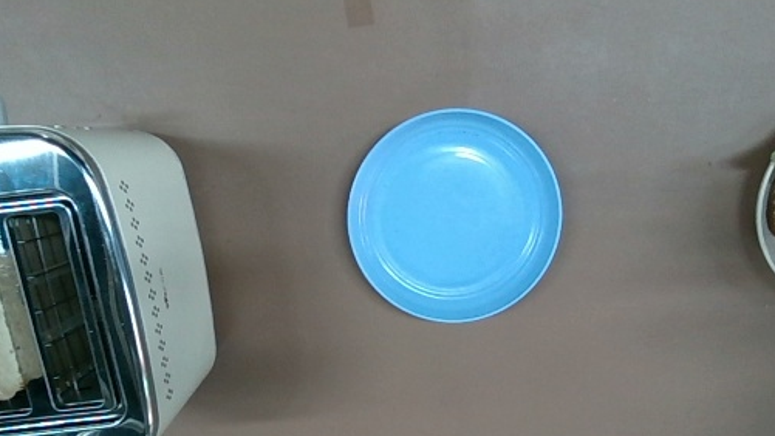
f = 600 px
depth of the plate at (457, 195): 56.5cm
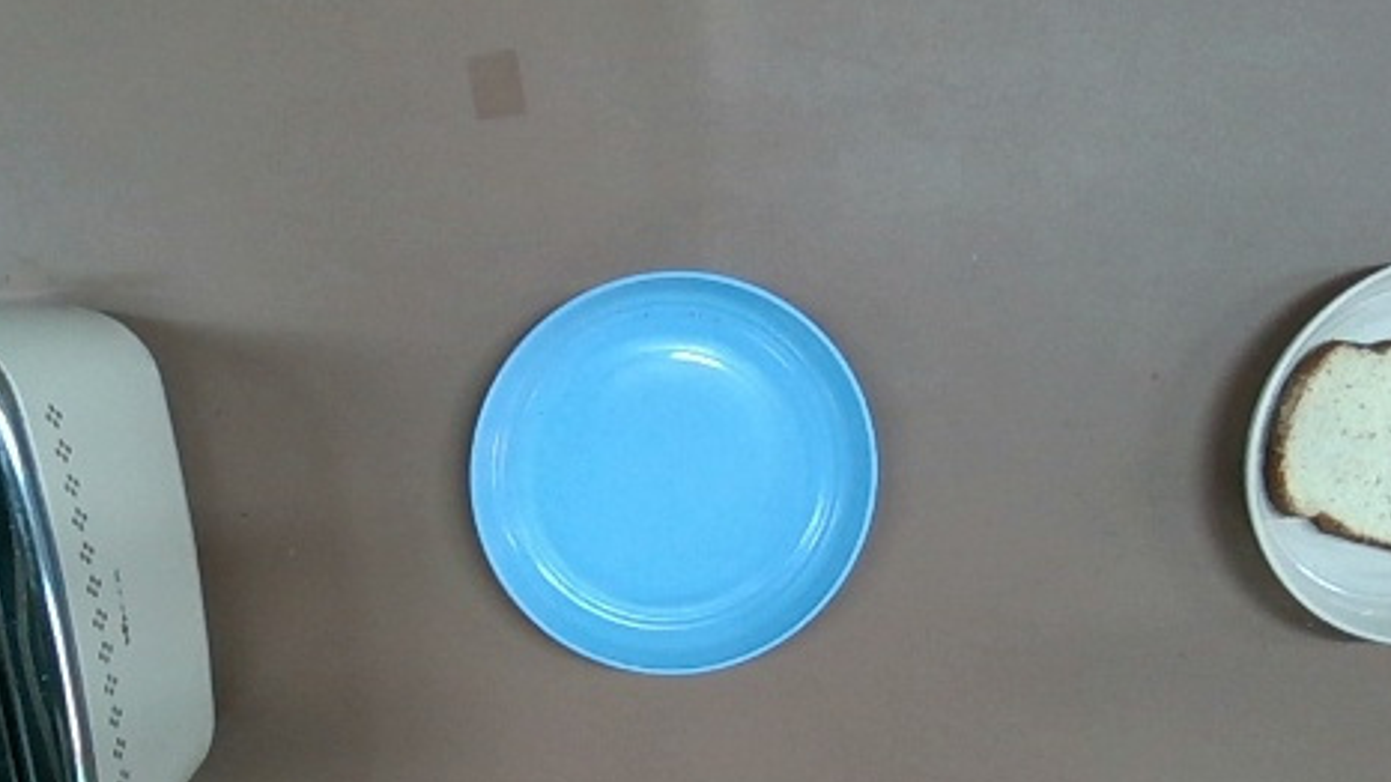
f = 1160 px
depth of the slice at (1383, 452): 57.4cm
